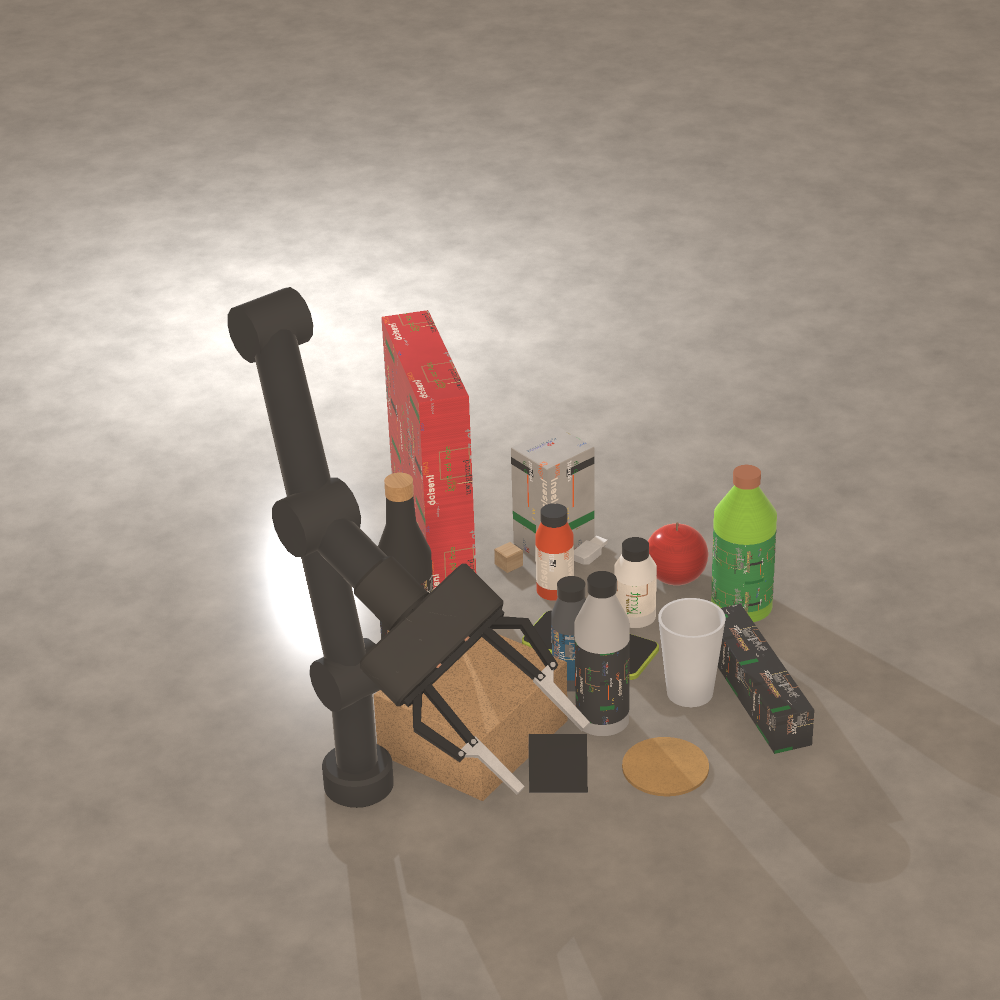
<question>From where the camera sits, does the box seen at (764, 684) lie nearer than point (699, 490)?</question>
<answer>Yes</answer>
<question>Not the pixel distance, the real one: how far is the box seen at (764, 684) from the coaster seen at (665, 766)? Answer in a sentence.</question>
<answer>They're about 0.14 m apart.</answer>
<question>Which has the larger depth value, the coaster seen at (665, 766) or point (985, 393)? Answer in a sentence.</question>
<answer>Point (985, 393) is further.</answer>
